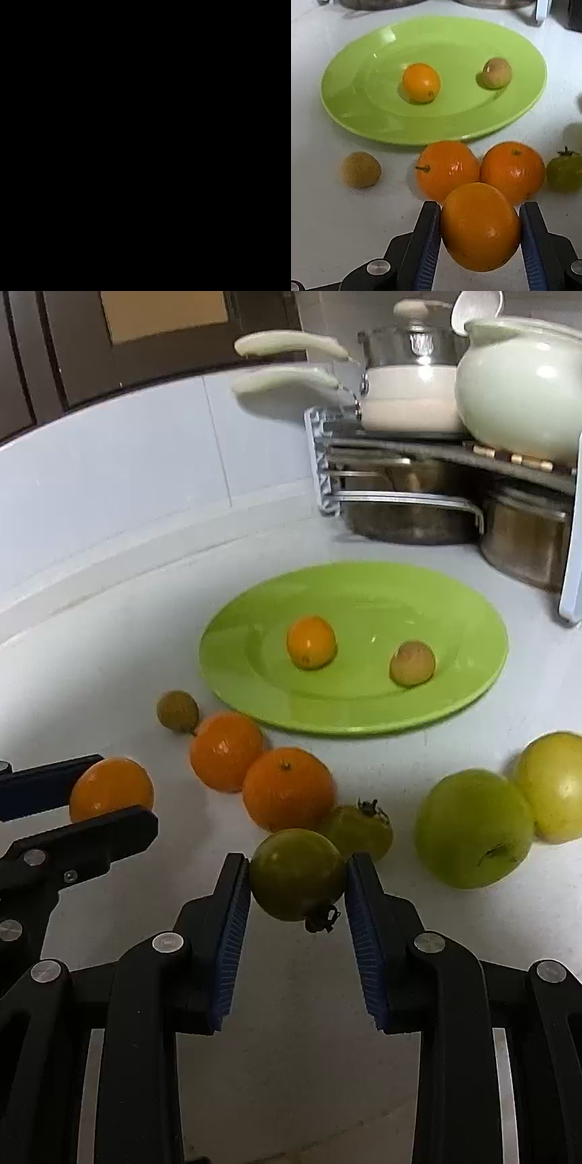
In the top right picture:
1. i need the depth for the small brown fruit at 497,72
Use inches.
~10.7 in
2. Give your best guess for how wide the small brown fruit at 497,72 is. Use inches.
~1.1 in
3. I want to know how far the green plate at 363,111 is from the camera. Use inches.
~9.7 in
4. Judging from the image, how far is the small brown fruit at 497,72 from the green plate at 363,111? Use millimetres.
~122 mm
